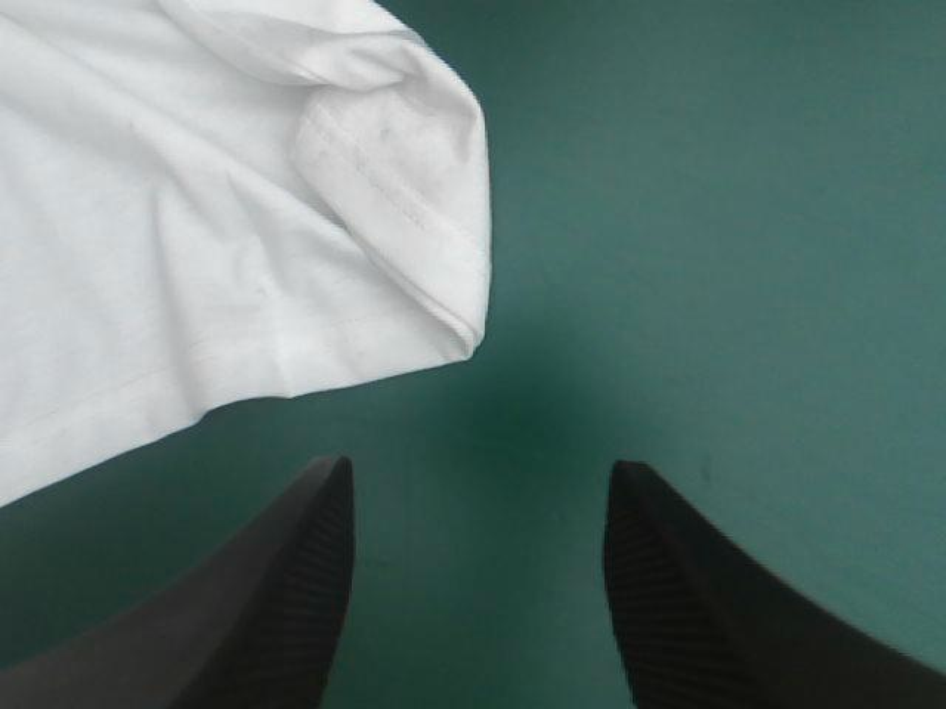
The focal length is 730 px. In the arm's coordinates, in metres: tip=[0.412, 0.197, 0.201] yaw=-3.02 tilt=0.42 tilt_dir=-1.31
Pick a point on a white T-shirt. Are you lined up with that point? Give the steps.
White T-shirt: pixel (244, 183)
Going straight down, the gripper lands at: (494, 440)
Offset right in the image ≈ -0.084 m
Offset up in the image ≈ 0.082 m
Image right, in the arm's axes = (cos(yaw), sin(yaw)) = (cos(-3.02), sin(-3.02)) = (-0.993, -0.121)
Image up, in the arm's axes = (-sin(yaw), cos(yaw)) = (0.121, -0.993)
Move = offset right · image right + offset up · image up = -0.084 · (-0.993, -0.121) + 0.082 · (0.121, -0.993) = (0.093, -0.071) m
New position = tip + move = (0.412, 0.197) + (0.093, -0.071) = (0.505, 0.126) m
Distance to move = √(0.093² + (-0.071)²) = 0.117 m
Lined up (within 0.02 m)? 0.117 ≥ 0.02, so no
